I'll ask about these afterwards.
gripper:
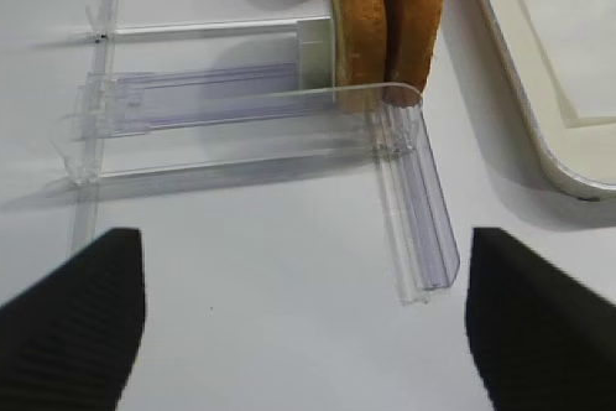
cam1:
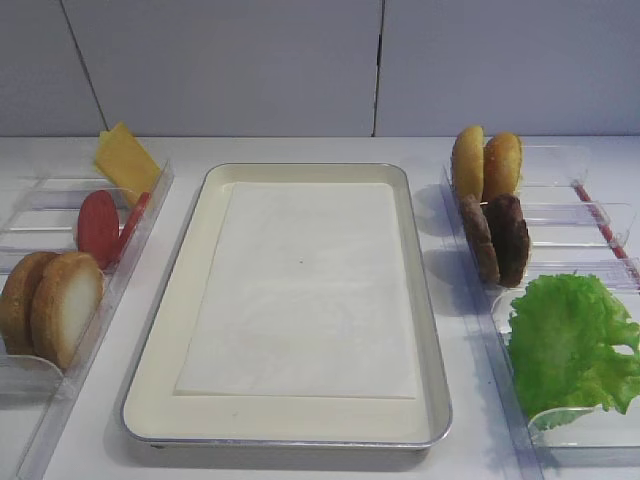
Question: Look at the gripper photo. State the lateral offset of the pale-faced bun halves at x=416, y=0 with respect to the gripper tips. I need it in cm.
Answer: Should be 4.9 centimetres to the right.

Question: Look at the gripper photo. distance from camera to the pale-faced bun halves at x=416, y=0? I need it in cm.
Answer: 26.1 centimetres or so.

